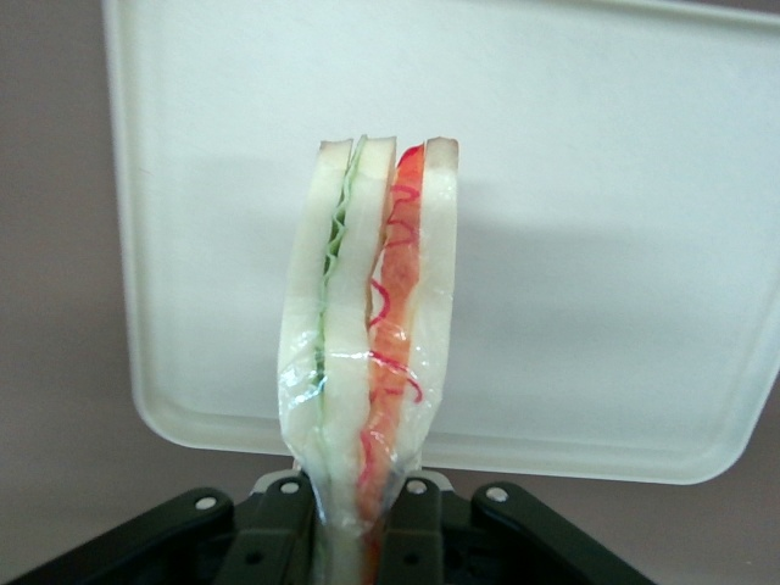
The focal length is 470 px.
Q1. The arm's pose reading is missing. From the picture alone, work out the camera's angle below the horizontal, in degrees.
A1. 71

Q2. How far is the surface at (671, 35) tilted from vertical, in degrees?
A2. 90

